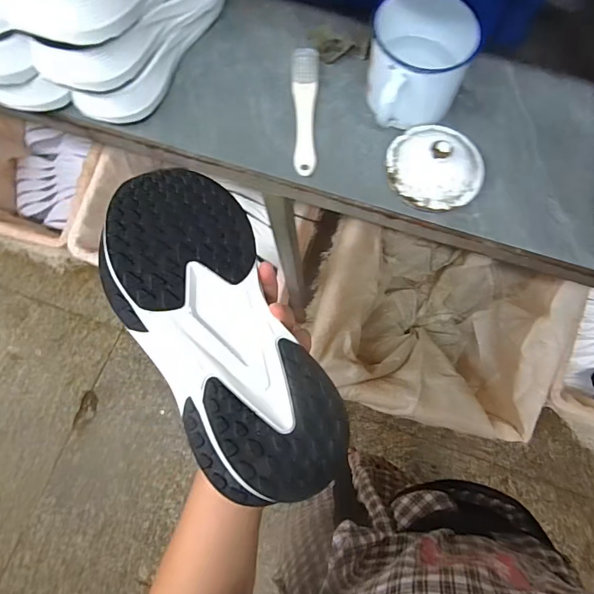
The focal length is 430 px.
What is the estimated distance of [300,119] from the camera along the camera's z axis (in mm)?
480

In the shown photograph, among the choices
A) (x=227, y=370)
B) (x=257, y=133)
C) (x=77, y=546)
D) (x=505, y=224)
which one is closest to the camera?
(x=227, y=370)

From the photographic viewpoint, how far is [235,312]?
1.077 feet

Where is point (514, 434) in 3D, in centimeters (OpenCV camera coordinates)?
(43.2, 27.1, 81.5)

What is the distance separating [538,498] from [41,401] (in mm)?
1540

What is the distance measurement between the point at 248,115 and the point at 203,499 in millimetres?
396

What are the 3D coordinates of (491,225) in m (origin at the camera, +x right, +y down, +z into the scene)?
(0.207, -0.076, 0.437)

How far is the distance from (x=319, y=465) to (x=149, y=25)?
442 millimetres

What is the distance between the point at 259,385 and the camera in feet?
1.011

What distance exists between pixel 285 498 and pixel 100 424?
1252mm

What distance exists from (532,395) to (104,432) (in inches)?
46.85

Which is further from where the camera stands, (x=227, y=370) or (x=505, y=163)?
(x=505, y=163)

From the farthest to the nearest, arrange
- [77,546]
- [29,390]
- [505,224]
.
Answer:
[29,390]
[77,546]
[505,224]

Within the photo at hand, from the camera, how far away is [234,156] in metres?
0.478

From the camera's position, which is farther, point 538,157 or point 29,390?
point 29,390

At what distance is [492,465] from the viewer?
4.136ft

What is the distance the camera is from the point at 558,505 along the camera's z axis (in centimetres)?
121.0

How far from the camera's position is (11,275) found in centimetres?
152.0

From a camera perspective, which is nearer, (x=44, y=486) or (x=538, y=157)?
(x=538, y=157)

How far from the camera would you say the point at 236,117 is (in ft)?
1.610

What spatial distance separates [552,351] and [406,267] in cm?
44.6

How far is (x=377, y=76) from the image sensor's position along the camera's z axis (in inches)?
16.60

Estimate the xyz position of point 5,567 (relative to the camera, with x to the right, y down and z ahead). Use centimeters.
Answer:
(-80.7, 75.5, 128.8)
